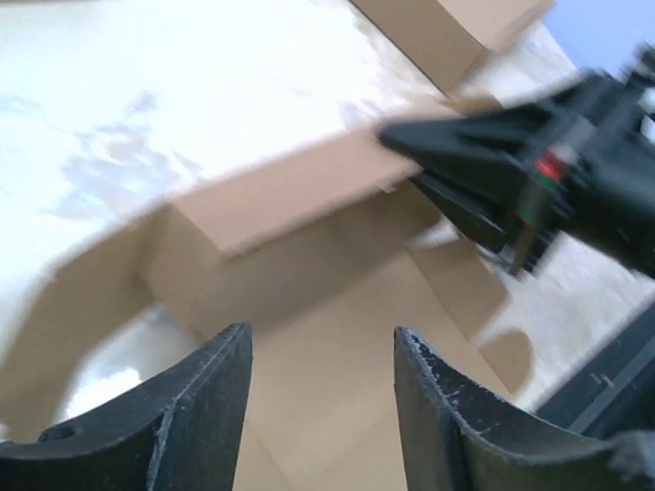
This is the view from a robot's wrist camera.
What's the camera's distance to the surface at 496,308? Roughly 14.3 in.
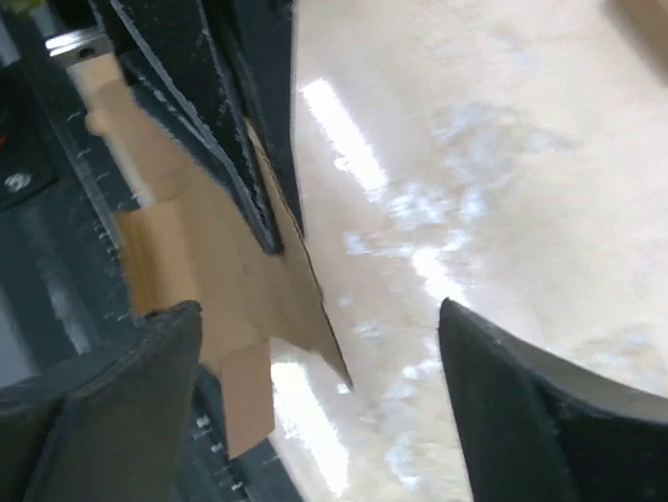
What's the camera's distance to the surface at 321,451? Roughly 14.9 in.
